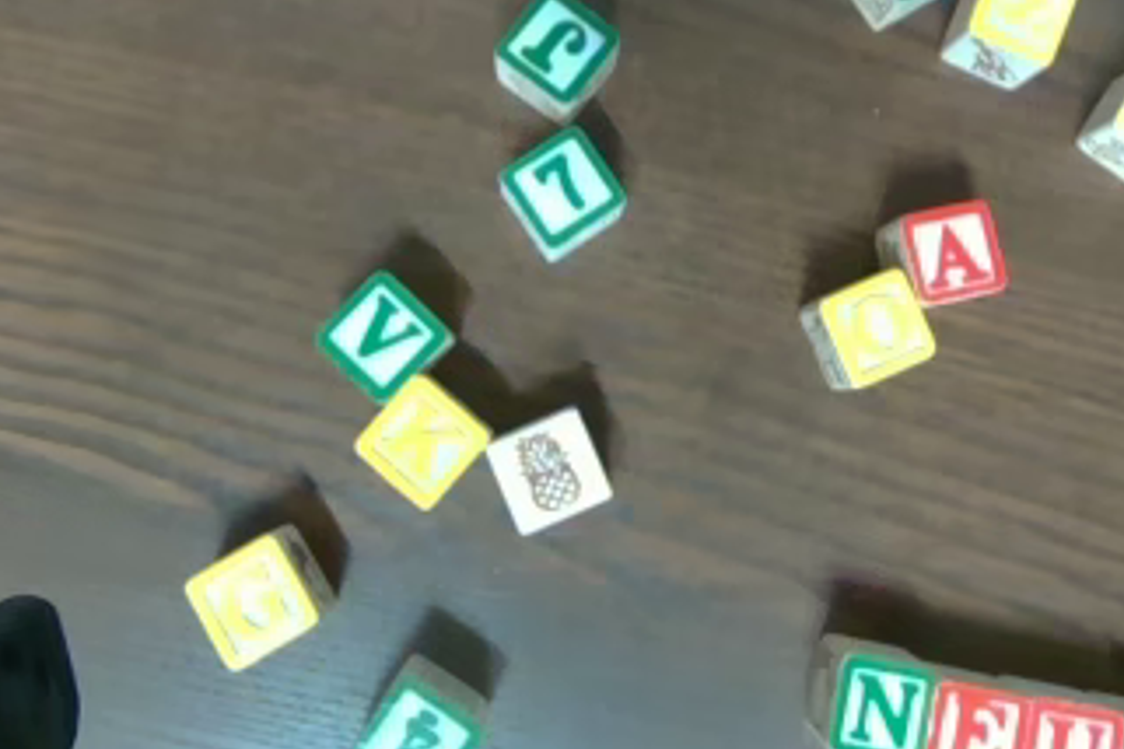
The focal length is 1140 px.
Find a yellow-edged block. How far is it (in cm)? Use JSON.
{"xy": [260, 593], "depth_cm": 33.6}
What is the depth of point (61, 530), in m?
0.36
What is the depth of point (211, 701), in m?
0.36
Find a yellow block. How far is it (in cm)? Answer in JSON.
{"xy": [421, 439], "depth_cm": 34.3}
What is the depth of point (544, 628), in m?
0.37
